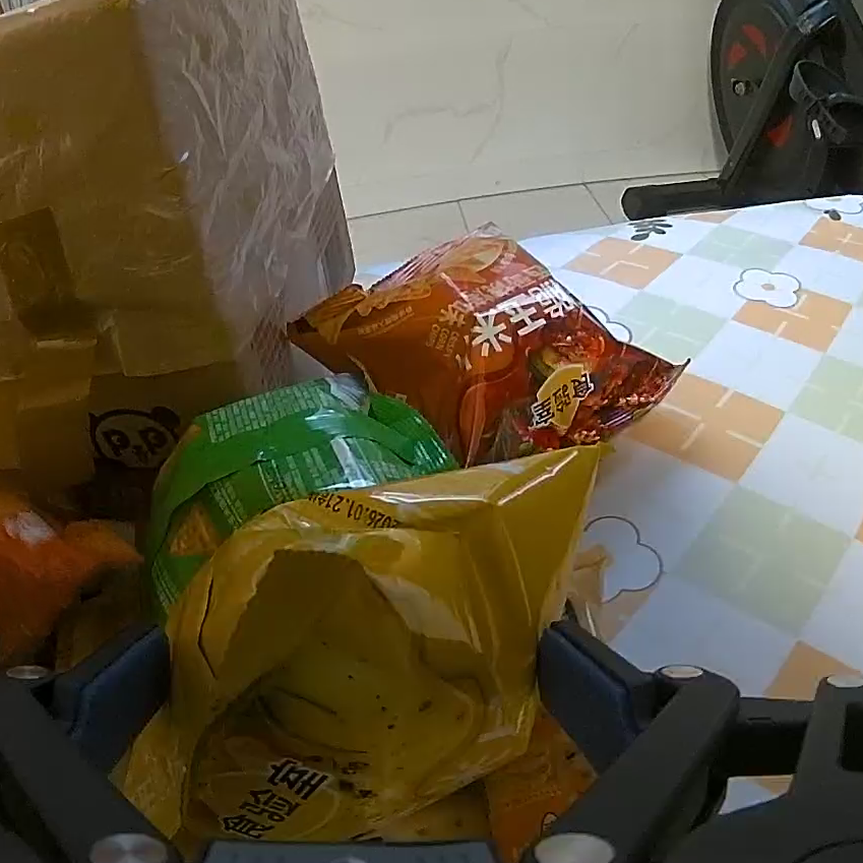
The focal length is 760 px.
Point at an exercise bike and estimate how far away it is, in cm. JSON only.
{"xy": [810, 116], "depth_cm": 73.5}
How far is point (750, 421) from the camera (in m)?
0.298
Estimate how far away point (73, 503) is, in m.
0.309
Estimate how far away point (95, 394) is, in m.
0.276
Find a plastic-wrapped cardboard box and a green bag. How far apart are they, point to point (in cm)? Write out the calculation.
Plastic-wrapped cardboard box: at (48, 235), depth: about 23.0 cm
Green bag: at (251, 455), depth: about 22.1 cm
Gap in the image plane: about 10.2 cm
Depth gap = 23.0 - 22.1 = 0.9 cm
Straight-line distance = sqrt(gap in the image plane^2 + depth gap^2) = sqrt(10.2^2 + 0.9^2) = 10.2 cm
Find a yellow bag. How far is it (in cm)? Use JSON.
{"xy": [353, 653], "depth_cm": 12.3}
